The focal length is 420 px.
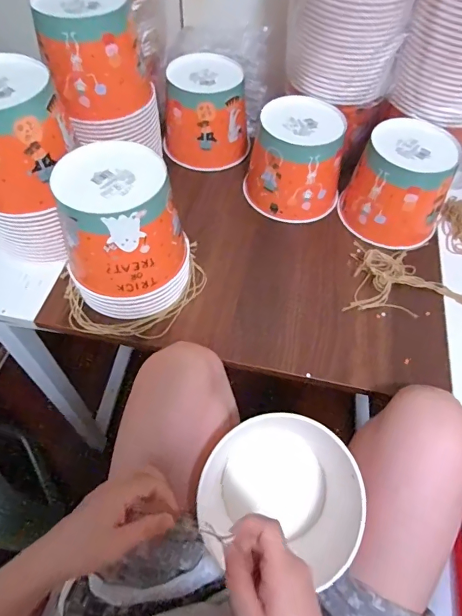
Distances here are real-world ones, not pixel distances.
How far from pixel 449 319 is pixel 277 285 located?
0.827ft

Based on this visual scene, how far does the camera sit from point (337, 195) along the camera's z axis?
739 millimetres

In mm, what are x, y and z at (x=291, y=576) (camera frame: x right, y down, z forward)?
(47, 206, 323)

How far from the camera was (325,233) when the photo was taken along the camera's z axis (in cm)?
69.4

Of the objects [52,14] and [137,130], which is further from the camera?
[137,130]

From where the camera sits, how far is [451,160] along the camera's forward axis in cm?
59.9

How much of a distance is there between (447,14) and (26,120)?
0.560 metres

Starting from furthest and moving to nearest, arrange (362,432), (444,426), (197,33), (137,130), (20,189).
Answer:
(197,33) → (137,130) → (20,189) → (362,432) → (444,426)

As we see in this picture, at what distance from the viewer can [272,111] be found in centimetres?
65.1

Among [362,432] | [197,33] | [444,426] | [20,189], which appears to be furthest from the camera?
[197,33]

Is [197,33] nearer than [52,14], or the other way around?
[52,14]

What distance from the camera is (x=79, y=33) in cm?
56.4

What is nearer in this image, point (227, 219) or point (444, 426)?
point (444, 426)

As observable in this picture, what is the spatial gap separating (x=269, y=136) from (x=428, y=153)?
23.4 centimetres

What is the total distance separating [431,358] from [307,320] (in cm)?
17.5

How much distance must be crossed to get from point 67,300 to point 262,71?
56.1cm

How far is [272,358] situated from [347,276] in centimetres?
18.4

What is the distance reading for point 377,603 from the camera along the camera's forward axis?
418mm

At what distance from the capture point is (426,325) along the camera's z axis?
594 millimetres

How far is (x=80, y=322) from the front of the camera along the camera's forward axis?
0.574m

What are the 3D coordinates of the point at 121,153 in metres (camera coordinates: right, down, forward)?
(-0.133, -0.189, 0.514)

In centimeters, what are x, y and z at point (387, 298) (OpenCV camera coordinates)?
(23.0, -1.4, 61.4)

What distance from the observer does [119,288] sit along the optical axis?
1.769 feet
